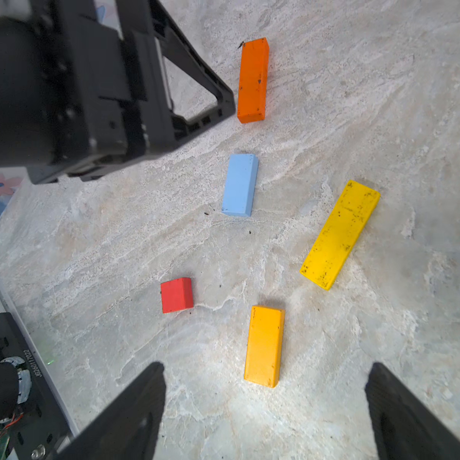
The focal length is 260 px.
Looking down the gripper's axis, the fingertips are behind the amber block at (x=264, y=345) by 3.9 inches.
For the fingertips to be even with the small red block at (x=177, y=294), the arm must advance 5.8 inches.
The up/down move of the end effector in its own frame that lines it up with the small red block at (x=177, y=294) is 3.4 inches down.
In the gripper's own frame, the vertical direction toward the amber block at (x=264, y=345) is down.
